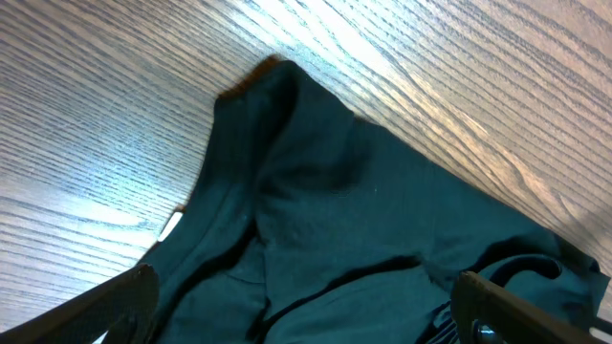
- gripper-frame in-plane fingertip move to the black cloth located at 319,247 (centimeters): right 0.9, then down 7.7
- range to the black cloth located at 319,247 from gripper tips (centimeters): 13.4
